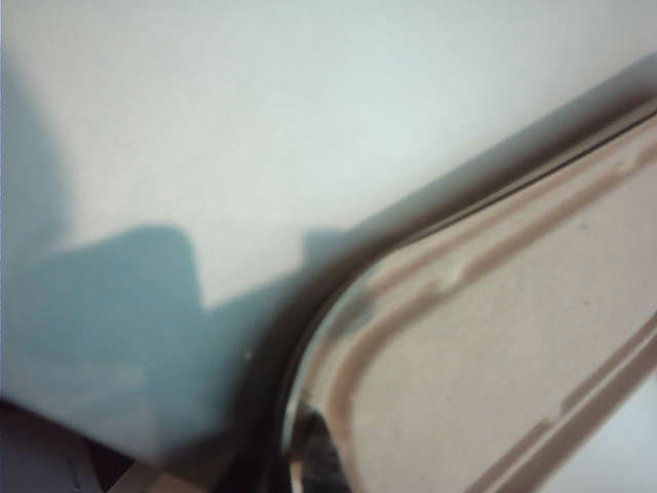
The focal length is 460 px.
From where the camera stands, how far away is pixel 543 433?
6.70 inches

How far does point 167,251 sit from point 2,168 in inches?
1.04

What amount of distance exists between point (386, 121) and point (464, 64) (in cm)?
2.4

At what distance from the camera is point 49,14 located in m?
0.065

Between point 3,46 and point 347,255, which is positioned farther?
point 347,255

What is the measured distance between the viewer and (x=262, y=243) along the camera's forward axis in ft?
0.297

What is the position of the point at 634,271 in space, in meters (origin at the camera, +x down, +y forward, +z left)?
(0.009, 0.169, -0.107)

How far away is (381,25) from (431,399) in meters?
0.092

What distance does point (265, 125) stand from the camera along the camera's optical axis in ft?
0.280

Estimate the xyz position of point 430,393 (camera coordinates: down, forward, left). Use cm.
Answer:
(3.9, 12.5, -2.5)

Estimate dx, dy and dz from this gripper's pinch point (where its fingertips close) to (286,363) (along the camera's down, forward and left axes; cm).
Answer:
(-1.2, 0.8, 0.2)

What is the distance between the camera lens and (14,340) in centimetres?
7.3

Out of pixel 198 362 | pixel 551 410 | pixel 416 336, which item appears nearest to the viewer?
pixel 198 362

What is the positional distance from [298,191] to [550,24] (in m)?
0.080

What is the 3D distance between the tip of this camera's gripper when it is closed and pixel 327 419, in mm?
14

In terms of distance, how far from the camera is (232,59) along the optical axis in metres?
0.079

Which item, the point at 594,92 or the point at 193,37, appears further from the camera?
the point at 594,92

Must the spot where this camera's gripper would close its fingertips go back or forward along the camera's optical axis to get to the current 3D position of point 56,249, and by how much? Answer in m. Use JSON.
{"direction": "back", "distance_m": 0.023}

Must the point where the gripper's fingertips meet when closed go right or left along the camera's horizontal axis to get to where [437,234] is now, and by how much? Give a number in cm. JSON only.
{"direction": "right", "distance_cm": 3.2}

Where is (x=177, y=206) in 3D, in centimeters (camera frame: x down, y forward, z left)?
(-0.7, 8.2, 2.8)

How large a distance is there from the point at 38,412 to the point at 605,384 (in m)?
0.192

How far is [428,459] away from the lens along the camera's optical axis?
0.134 meters

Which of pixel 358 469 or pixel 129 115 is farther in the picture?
pixel 358 469

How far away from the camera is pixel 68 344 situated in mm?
77

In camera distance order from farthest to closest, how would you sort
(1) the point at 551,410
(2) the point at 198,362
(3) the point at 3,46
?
(1) the point at 551,410 → (2) the point at 198,362 → (3) the point at 3,46

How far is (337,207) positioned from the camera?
0.316ft

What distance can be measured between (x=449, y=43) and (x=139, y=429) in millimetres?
101
